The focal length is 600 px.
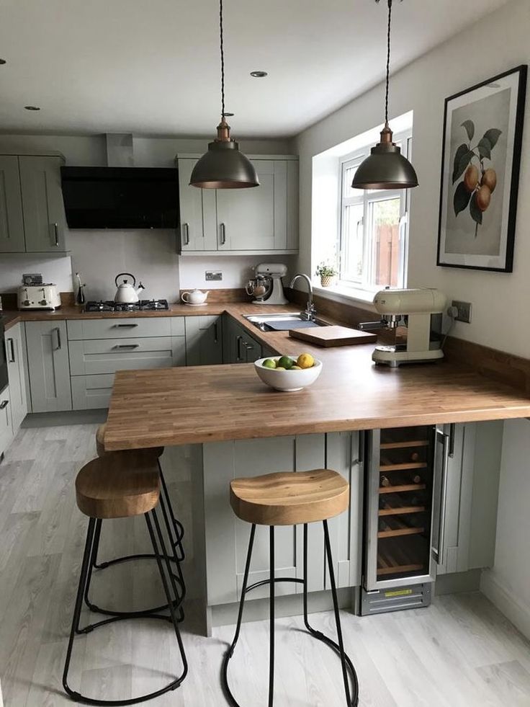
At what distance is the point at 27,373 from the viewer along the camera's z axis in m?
4.62

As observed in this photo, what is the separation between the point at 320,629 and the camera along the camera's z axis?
2.27 metres

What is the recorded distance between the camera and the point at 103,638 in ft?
7.30

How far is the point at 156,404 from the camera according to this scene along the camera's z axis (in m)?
2.10

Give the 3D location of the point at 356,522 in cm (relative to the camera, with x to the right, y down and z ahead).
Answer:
(35, 64, 228)

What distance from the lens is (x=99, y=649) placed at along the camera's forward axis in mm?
2168

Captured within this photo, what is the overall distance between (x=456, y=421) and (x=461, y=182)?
115 centimetres

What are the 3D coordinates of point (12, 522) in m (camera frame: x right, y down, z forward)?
(-1.32, 0.88, 3.12)

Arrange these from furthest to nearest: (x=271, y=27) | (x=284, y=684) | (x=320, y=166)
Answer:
1. (x=320, y=166)
2. (x=271, y=27)
3. (x=284, y=684)

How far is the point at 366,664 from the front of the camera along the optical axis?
2.08 m

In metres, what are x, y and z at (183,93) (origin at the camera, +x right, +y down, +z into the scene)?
(-0.49, -1.57, 3.61)

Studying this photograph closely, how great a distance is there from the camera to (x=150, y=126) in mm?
4602

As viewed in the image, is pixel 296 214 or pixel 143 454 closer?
pixel 143 454

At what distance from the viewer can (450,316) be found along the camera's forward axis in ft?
9.05

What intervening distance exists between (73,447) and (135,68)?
2556 mm

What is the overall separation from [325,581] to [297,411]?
0.76m

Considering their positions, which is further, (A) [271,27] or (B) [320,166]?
(B) [320,166]

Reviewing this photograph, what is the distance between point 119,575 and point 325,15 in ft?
8.22

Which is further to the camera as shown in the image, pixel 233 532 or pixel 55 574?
pixel 55 574

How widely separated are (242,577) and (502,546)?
1051 millimetres

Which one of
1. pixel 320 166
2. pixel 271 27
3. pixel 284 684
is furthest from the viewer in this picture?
pixel 320 166

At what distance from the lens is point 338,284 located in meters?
4.63

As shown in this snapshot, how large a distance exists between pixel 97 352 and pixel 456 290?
9.91ft
